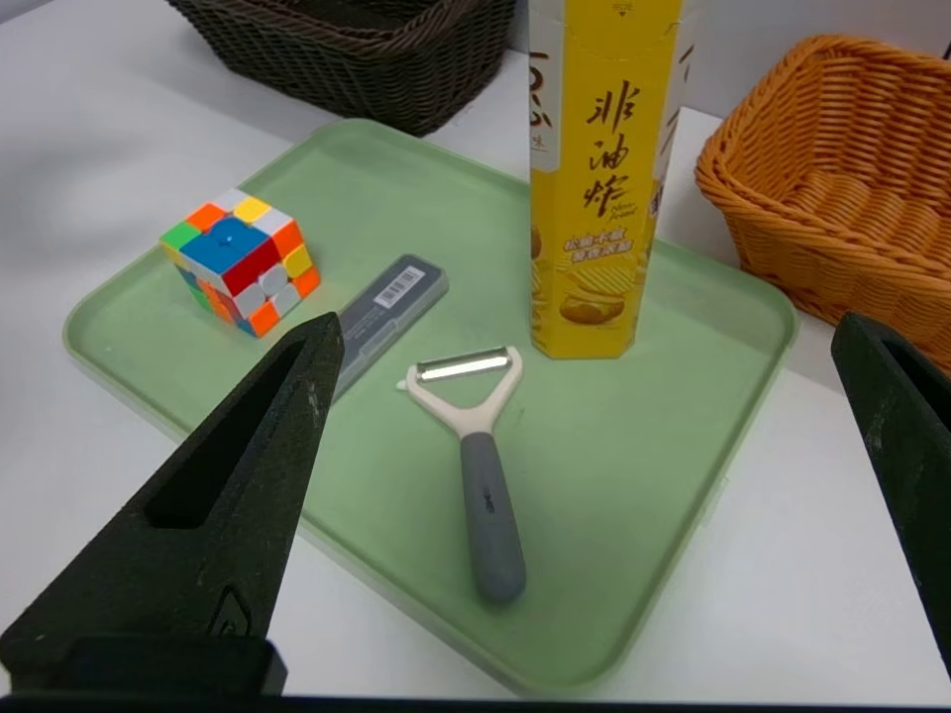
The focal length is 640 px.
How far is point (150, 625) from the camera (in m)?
0.061
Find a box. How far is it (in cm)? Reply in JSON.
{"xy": [610, 48], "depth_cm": 21.9}
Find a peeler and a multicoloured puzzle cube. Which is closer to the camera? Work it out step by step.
Peeler: pixel (496, 553), depth ≈ 28.4 cm
Multicoloured puzzle cube: pixel (236, 251), depth ≈ 35.4 cm
Compare the depths: 28.4 < 35.4
Closer: peeler
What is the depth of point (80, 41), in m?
0.613
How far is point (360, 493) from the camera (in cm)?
32.7
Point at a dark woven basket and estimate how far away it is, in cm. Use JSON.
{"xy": [390, 60], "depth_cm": 42.3}
